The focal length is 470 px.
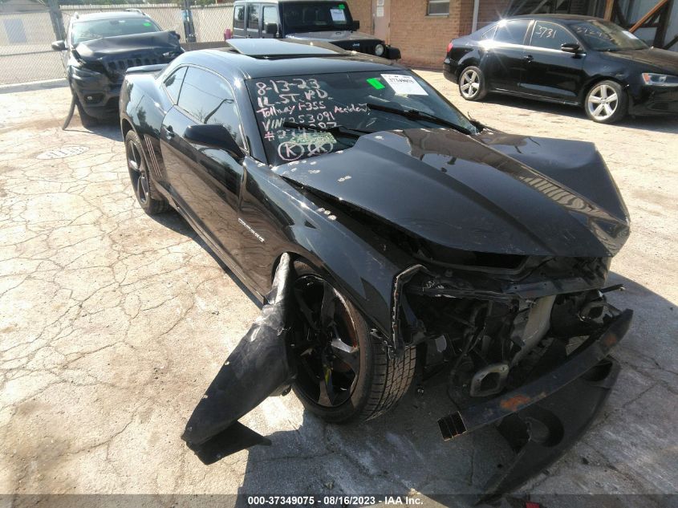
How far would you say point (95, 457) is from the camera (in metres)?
2.28

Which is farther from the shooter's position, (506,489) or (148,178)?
(148,178)

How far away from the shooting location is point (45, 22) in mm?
15195

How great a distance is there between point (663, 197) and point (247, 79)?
14.4 feet

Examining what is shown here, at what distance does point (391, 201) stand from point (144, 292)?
2301 millimetres

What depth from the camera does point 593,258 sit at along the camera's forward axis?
6.66ft

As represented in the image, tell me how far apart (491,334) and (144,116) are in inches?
140

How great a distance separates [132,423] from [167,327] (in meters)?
0.82

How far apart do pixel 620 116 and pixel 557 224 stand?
6634 mm

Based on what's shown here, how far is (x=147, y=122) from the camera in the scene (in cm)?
409

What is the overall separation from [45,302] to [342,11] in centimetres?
931

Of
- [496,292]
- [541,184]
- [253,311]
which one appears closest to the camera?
[496,292]

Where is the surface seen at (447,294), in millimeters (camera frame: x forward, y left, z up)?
(1849, -424, -157)

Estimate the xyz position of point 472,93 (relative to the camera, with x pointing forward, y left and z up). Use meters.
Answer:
(9.34, -2.63, 3.17)

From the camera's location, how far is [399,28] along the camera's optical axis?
1440 cm

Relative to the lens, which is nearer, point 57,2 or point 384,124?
point 384,124

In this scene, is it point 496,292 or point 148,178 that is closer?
point 496,292

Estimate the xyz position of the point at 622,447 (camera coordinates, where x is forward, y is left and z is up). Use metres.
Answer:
(2.24, -1.34, -0.92)

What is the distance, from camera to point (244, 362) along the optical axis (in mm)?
2062

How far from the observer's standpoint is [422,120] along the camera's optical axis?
10.3ft

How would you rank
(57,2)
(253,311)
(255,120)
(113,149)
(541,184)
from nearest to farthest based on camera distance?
(541,184) → (255,120) → (253,311) → (113,149) → (57,2)

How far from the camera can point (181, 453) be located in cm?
230

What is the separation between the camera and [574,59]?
7602 millimetres
